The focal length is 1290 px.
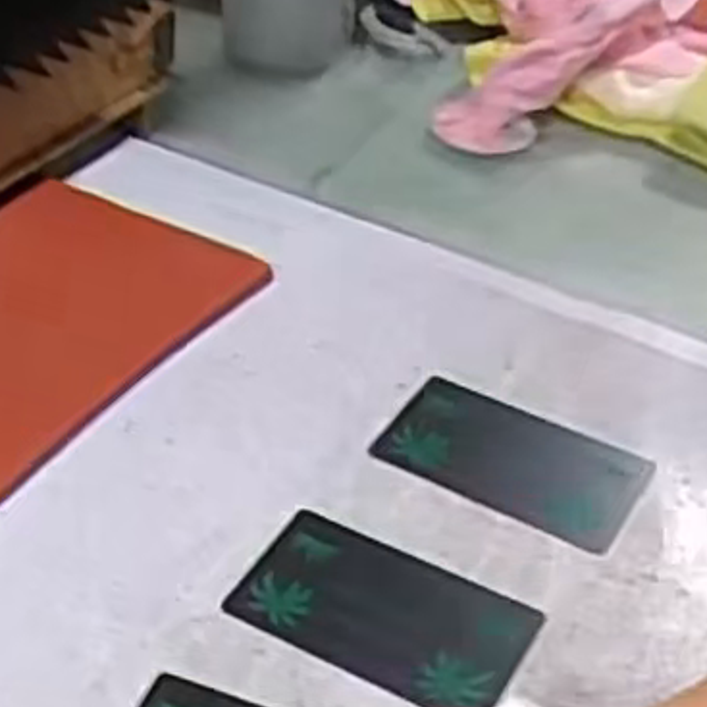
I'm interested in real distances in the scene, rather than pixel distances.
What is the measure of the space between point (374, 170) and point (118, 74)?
0.416 feet

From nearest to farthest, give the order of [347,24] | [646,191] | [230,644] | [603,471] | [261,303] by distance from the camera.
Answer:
[230,644] → [603,471] → [261,303] → [646,191] → [347,24]

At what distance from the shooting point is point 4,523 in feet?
1.34

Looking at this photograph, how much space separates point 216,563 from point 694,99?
347mm

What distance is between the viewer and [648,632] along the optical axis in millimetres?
384

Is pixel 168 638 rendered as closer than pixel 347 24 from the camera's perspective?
Yes

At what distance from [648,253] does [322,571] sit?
22.5 cm

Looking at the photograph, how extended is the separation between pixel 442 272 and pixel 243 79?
19.1cm

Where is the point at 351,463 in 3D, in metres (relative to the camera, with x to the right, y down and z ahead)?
(-0.001, 0.037, 0.433)

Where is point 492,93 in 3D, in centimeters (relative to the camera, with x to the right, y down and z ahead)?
(6.6, -12.4, 61.8)

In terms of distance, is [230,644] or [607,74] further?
[607,74]

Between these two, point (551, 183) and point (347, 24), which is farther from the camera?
point (347, 24)

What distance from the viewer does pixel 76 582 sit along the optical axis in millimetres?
390

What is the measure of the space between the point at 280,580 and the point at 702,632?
0.13 m

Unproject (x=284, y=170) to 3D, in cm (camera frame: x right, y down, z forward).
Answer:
(-3.2, -8.4, 59.1)

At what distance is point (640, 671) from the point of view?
0.37 meters

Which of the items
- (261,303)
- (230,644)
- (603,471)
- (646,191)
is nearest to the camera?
(230,644)

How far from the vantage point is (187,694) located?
36.0cm

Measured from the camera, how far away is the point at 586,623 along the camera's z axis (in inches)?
15.16

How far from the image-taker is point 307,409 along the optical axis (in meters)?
0.46

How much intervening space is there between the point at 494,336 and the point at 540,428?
53mm

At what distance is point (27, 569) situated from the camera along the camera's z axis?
392 mm

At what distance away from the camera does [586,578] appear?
0.40m
